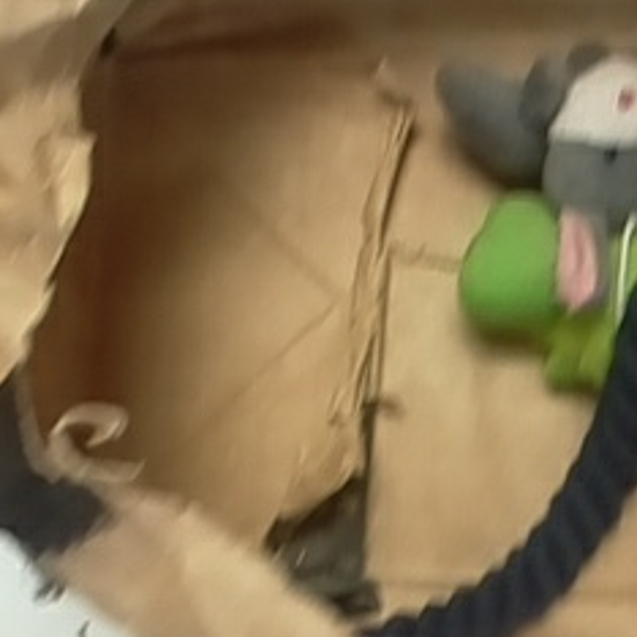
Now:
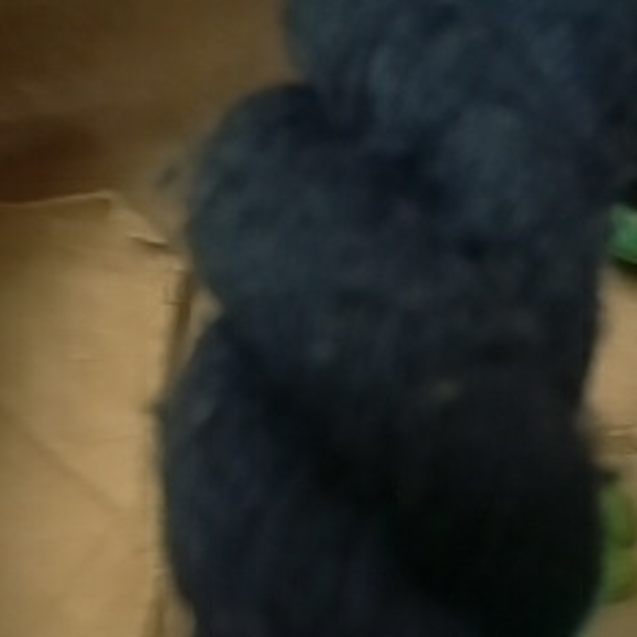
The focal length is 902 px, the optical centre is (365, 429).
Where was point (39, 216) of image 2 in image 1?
[297, 74]
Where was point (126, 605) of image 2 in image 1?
[336, 363]
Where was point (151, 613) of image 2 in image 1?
[355, 370]
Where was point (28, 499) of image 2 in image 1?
[267, 279]
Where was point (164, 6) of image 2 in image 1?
out of view
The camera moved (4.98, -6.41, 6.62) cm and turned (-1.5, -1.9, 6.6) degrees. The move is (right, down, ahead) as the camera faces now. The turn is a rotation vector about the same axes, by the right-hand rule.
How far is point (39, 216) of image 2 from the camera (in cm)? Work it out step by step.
Same point in image 1: (297, 74)
Lens distortion: small
Without the rotation = (297, 74) rotated by (1.5, 1.9, -6.6) degrees = (284, 56)
Disparity in x = 284 - 39 = 245 px
Pixels from centre = 284 - 365 = -81 px
Depth = (focal length · move right - pixels from centre · move ahead) / disparity = (902 · 4.98 - (-81) · 6.62) / 245 = (4491.96 - (-536.22)) / 245 = 5028.18 / 245 = 20.5 cm
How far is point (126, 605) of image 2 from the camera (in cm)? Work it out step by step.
Same point in image 1: (336, 363)
Lens distortion: small
Without the rotation = (336, 363) rotated by (1.5, 1.9, -6.6) degrees = (357, 341)
Disparity in y = 341 - 605 = -264 px
Pixels from centre = 341 - 429 = -88 px
Depth = (focal length · move down - pixels from centre · move ahead) / disparity = (902 · (-6.41) - (-88) · 6.62) / (-264) = (-5781.82 - (-582.56)) / (-264) = -5199.26 / (-264) = 19.7 cm
